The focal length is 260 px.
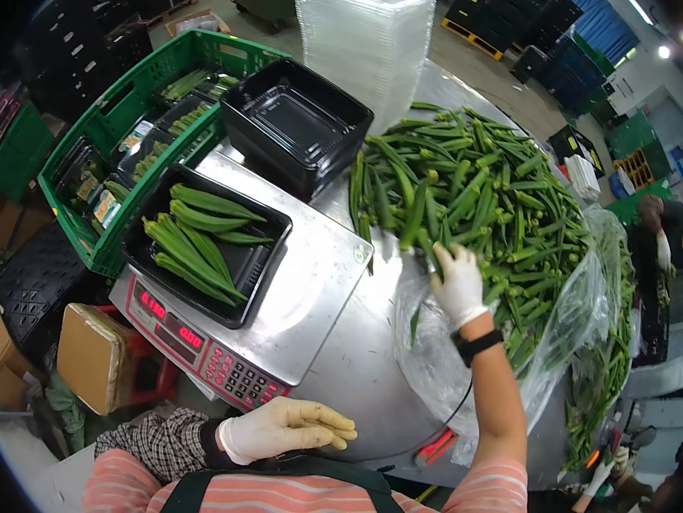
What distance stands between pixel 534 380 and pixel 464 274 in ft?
1.21

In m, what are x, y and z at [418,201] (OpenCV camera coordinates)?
(0.129, -0.092, 0.419)

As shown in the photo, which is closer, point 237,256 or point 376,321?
point 237,256

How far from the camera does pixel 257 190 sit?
1.127 ft

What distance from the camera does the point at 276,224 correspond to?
1.046ft

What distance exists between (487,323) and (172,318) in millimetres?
460

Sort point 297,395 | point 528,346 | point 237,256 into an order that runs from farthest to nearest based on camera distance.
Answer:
point 528,346, point 297,395, point 237,256

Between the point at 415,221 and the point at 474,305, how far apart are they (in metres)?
0.17

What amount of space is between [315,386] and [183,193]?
1.149 ft

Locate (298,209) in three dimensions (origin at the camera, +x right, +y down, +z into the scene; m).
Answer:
(-0.059, -0.064, 0.354)

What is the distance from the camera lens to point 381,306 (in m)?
0.46

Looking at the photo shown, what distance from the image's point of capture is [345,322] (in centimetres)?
43.6

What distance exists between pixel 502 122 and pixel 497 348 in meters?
0.79

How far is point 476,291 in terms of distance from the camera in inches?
14.32

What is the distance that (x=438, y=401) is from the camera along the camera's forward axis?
1.336ft

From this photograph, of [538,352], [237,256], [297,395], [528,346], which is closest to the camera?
[237,256]

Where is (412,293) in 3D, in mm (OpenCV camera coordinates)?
(129, 67, 462)

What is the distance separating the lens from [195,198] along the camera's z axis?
286 millimetres

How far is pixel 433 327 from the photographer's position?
1.506 feet

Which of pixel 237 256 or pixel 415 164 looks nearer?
pixel 237 256

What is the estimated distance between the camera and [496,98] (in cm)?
197.4

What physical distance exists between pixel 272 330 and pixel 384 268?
247 millimetres
